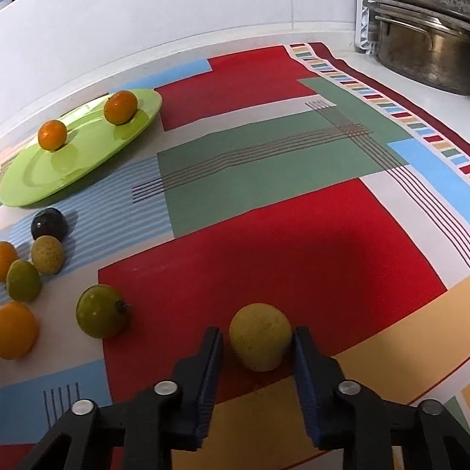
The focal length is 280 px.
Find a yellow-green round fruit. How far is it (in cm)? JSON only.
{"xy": [260, 342], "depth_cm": 10.5}
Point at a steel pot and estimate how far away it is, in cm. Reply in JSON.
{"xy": [432, 57], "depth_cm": 27.2}
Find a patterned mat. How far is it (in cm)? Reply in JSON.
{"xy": [299, 241], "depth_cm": 16.0}
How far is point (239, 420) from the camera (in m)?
0.108
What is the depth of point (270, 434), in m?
0.103
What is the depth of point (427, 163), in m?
0.198
